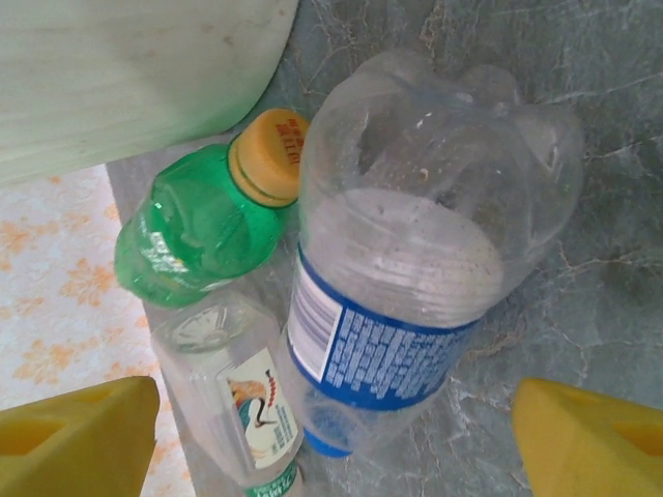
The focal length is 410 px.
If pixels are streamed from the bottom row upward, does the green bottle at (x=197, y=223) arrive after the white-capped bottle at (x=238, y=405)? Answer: yes
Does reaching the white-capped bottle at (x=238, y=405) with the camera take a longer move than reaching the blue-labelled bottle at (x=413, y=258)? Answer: yes
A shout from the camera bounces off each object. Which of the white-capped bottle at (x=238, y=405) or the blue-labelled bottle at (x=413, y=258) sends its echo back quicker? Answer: the blue-labelled bottle
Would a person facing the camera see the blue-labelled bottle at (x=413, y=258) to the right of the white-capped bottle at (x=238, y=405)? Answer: no
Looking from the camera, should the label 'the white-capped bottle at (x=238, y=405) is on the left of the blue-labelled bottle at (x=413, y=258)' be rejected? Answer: no
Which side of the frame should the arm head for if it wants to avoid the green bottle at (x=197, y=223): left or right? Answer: right
